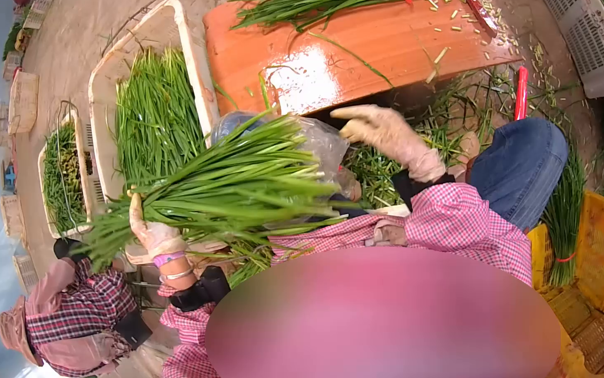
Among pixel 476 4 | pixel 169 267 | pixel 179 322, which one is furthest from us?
pixel 476 4

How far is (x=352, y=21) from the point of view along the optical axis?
47.1 cm

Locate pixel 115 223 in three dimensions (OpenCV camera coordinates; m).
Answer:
(-0.310, 0.064, 0.345)

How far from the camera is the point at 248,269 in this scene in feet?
2.41

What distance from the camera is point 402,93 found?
0.66 metres

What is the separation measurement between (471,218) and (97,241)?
58.5 centimetres

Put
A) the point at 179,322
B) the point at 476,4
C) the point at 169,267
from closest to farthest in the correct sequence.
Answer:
1. the point at 179,322
2. the point at 169,267
3. the point at 476,4

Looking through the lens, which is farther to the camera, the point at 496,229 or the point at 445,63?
the point at 445,63

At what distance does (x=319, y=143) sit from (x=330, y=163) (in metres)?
0.05

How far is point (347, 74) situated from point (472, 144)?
0.47 meters

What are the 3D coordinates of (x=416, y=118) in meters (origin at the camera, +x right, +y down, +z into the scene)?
(0.343, -0.203, 0.684)

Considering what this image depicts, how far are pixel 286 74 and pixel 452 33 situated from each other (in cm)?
39.4

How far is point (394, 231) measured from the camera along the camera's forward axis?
41.6 centimetres

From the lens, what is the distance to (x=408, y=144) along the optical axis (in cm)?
34.4

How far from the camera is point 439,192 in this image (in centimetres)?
31.8

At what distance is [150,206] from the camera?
35.0 centimetres

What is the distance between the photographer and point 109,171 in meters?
0.65

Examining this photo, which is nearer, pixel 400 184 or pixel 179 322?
pixel 179 322

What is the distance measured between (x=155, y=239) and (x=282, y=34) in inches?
19.71

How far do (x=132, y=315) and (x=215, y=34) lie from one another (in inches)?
41.54

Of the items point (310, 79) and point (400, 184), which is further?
point (310, 79)

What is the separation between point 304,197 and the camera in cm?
39.9

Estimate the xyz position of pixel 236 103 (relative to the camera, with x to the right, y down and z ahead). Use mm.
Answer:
(-152, -201, 563)
